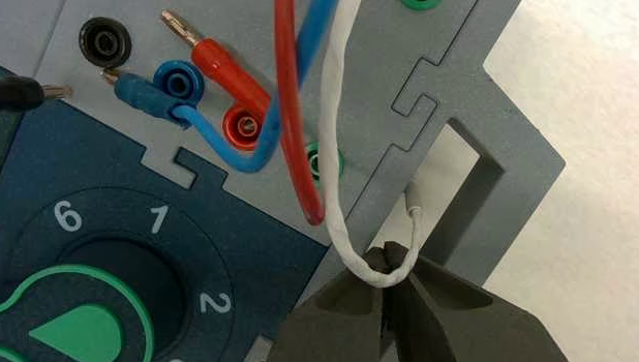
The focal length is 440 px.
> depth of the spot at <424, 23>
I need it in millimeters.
I'd say 112 millimetres.
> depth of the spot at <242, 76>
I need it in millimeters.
I'd say 115 millimetres.
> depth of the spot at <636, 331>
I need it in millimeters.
I'd say 214 millimetres.
